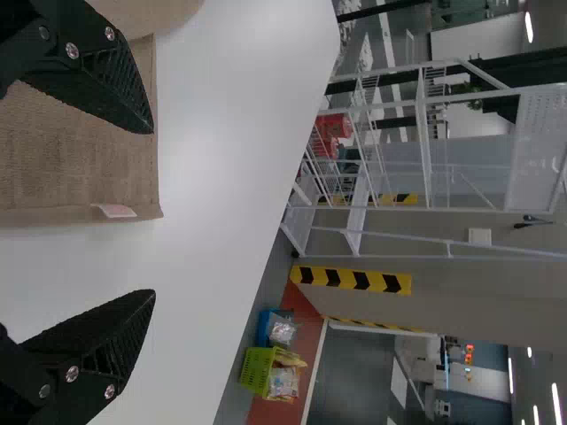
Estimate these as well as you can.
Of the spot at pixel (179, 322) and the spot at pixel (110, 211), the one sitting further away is the spot at pixel (179, 322).
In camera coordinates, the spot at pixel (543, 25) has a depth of 7.92 m.
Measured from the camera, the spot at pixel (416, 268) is 2.09 m away.
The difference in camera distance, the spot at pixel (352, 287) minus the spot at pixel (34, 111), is 1.97 m.
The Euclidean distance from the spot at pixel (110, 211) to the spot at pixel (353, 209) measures 1.89 m.
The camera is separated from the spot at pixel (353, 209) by 2.09 m.
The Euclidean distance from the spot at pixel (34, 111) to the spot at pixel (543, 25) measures 10.61 m.
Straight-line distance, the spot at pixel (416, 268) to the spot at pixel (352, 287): 0.41 m.
